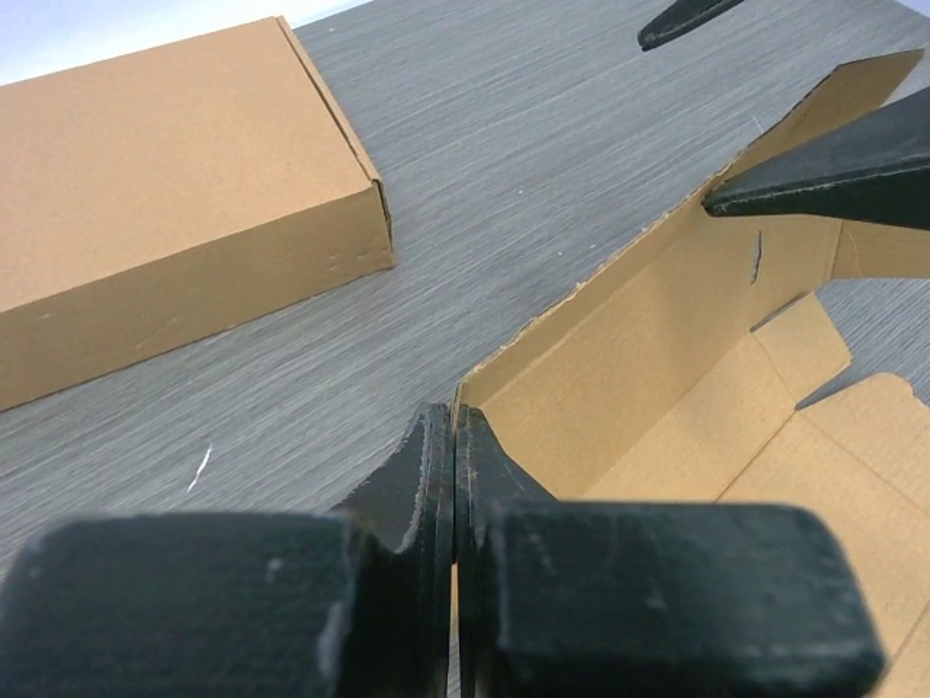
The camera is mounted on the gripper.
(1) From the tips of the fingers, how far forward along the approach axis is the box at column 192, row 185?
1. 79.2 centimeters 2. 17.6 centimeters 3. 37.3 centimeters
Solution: 2.
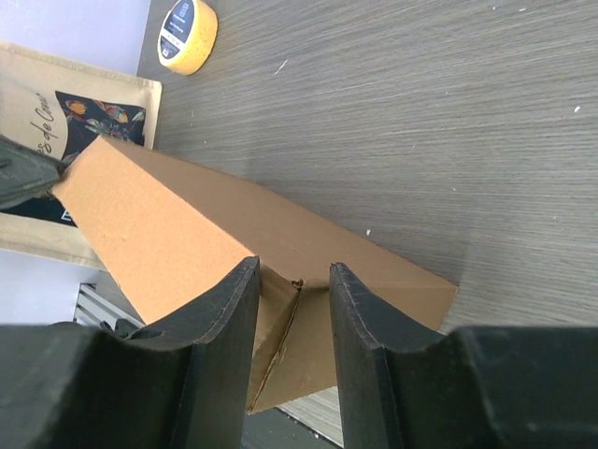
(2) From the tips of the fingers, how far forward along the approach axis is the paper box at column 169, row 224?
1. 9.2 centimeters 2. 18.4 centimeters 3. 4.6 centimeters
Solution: 3.
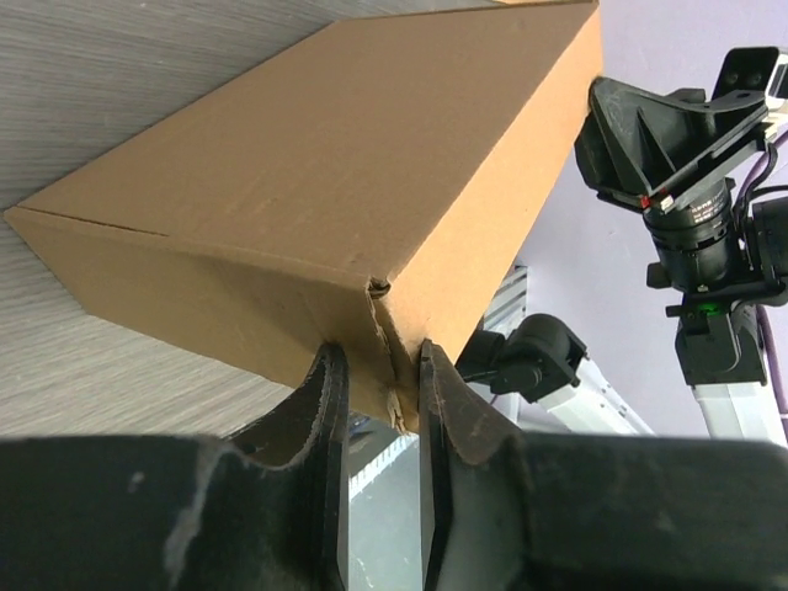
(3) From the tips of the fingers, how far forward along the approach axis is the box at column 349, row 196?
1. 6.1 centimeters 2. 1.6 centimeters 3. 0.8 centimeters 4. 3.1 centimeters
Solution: 4.
